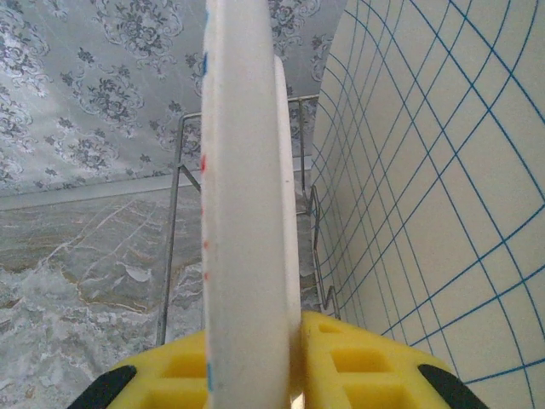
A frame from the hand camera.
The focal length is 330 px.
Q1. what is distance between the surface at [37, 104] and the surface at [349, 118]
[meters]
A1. Close to 0.304 m.

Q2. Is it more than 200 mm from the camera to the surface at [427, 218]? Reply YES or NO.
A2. NO.

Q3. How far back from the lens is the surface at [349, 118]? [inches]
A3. 8.6 in, roughly.

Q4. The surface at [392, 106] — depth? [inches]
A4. Depth: 6.4 in.

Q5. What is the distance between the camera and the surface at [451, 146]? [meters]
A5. The camera is 0.120 m from the surface at [451, 146].

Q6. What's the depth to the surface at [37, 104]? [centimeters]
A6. Somewhere near 32.3 cm.

